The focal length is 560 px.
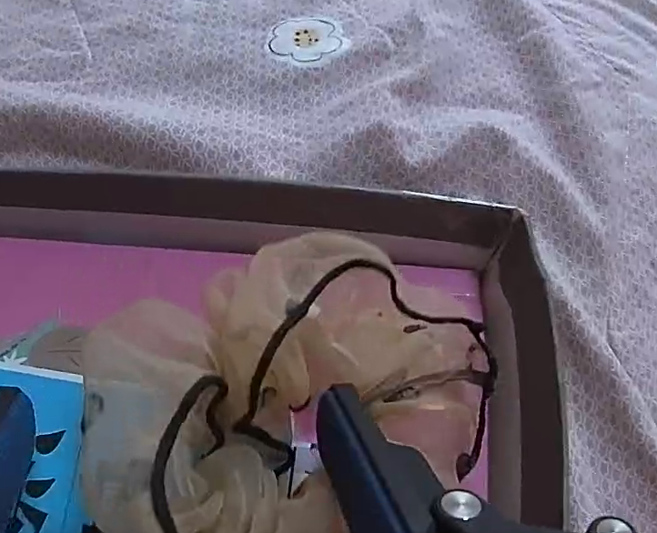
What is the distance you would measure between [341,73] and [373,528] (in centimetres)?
18.4

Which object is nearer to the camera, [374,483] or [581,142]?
[374,483]

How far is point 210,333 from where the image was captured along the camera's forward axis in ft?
0.378

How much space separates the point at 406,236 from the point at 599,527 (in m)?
0.110

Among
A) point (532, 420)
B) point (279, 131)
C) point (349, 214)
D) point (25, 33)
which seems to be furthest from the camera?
point (25, 33)

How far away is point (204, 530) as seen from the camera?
93 mm

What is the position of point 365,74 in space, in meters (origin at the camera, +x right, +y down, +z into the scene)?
(0.018, -0.078, 0.223)

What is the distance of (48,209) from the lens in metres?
0.168

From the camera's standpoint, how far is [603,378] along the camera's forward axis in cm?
16.6

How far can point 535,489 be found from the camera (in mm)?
132

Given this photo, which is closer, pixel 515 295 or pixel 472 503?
pixel 472 503

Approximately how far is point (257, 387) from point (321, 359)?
18 millimetres

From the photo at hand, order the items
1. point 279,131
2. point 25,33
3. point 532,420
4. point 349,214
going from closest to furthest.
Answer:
point 532,420
point 349,214
point 279,131
point 25,33

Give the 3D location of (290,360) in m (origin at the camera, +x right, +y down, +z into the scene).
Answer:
(-0.008, 0.020, 0.117)

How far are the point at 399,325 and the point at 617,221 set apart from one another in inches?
4.82

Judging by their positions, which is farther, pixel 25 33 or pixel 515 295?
pixel 25 33

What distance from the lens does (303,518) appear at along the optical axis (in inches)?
4.02

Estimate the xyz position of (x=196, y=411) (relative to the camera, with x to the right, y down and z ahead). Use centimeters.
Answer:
(-2.4, 2.7, 10.0)

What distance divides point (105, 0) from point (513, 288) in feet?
0.761

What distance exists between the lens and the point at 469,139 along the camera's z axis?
208 mm

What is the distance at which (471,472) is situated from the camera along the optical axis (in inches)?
5.83

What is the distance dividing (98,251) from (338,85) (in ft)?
0.378

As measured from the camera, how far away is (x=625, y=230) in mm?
199
